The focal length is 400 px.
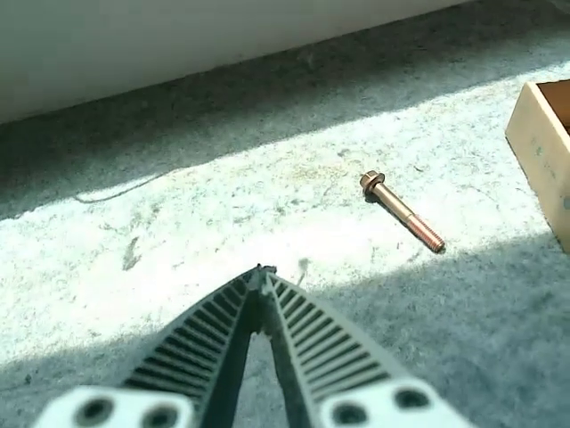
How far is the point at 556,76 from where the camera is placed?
357 millimetres

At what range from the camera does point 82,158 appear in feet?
1.234

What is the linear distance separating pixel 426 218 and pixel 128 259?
219mm

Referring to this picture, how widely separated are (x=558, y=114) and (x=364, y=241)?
0.592 ft

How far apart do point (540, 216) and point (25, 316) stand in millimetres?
363

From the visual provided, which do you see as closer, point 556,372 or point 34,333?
point 556,372

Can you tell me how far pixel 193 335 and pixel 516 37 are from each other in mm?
444

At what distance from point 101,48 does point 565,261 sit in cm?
43.0

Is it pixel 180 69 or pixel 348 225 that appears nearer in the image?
pixel 348 225

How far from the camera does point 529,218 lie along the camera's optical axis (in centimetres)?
27.4

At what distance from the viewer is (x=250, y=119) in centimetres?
37.8

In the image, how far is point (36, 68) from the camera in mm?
395

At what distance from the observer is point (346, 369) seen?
8.5 centimetres

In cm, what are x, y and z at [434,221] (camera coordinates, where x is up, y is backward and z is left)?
(-0.6, -28.3, -10.5)

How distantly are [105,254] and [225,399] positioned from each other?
25.1 cm

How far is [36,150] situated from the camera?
0.393 m

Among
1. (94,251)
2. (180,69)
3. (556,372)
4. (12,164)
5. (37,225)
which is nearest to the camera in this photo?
(556,372)

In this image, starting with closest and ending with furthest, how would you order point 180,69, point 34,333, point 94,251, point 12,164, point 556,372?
point 556,372
point 34,333
point 94,251
point 12,164
point 180,69

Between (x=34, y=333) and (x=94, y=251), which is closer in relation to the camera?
(x=34, y=333)

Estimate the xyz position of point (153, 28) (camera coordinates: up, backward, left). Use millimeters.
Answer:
(180, -395, 129)

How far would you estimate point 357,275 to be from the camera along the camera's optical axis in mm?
266

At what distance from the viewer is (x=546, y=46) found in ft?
1.259

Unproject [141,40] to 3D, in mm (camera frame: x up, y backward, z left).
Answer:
(171, -400, 143)
